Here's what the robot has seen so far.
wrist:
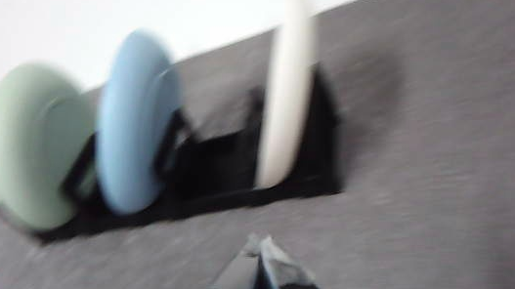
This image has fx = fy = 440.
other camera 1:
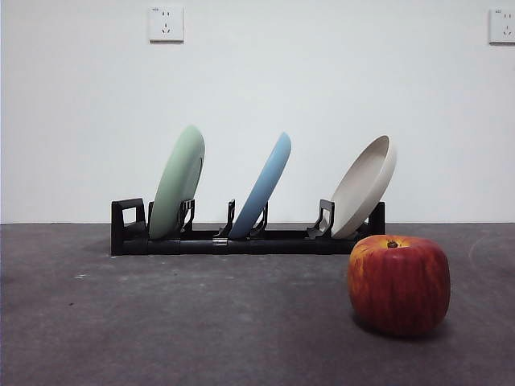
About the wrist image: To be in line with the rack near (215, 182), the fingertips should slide 5.1 cm to the left.
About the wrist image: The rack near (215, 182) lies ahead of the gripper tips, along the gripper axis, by 35.0 cm.
